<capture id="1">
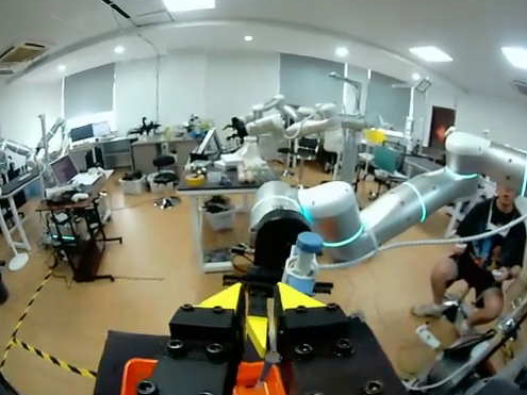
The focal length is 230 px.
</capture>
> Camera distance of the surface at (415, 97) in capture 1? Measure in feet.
About 16.8 feet.
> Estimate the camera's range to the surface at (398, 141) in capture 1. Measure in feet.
About 14.6 feet.
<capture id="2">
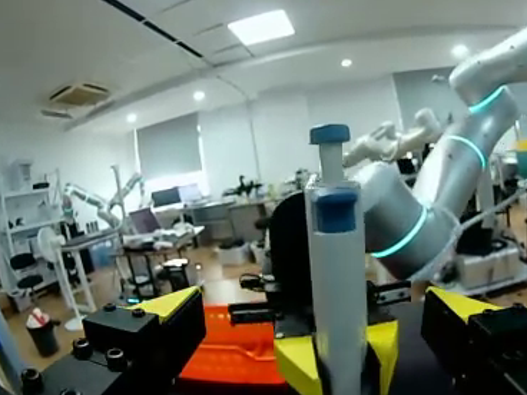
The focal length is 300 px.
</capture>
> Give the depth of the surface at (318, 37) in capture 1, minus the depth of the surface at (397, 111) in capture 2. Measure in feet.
-5.8 feet.
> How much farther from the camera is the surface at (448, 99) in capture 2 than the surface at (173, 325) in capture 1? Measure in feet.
14.5 feet.
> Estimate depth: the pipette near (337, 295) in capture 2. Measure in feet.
About 0.4 feet.
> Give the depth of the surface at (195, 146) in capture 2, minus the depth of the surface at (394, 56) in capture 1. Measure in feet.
8.5 feet.
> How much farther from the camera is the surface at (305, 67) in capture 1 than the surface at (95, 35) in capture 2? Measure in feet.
7.5 feet.
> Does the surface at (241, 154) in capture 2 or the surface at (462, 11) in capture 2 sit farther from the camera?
The surface at (241, 154) in capture 2.
